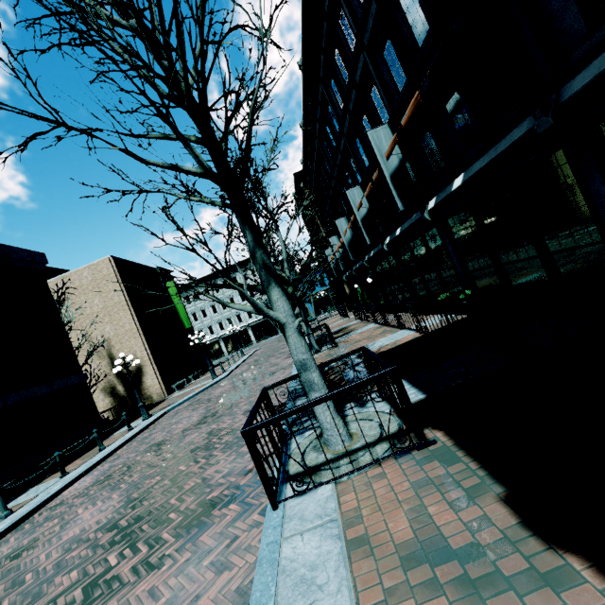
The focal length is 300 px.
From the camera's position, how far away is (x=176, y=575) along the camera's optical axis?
3461 mm

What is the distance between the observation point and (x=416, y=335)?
9.58 meters

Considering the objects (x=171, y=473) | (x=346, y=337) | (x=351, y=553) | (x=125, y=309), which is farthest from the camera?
(x=125, y=309)

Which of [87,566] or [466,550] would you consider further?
[87,566]

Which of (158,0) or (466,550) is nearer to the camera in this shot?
(466,550)

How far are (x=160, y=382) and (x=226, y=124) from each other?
76.2 feet

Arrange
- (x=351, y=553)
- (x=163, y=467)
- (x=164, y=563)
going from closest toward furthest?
(x=351, y=553) → (x=164, y=563) → (x=163, y=467)

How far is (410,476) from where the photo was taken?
10.7 feet

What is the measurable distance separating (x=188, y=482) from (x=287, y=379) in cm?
285

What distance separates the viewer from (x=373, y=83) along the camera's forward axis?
1062cm

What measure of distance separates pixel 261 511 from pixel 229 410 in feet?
22.6

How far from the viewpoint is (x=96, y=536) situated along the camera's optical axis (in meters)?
5.23

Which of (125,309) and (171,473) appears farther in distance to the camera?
(125,309)

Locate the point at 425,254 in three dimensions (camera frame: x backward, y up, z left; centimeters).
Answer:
(-1213, 191, -495)

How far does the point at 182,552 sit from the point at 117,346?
23212 mm

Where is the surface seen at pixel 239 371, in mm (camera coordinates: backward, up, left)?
(-20734, -4762, 4309)

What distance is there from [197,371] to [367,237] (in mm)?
21727

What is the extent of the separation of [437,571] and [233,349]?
49.1 meters

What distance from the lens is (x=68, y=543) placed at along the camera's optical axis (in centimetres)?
544

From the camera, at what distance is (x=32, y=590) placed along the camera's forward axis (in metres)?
4.39

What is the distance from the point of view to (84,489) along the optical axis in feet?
27.5

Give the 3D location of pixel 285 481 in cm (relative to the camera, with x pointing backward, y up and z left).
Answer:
(-416, -246, 24)

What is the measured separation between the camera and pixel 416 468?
11.1 feet
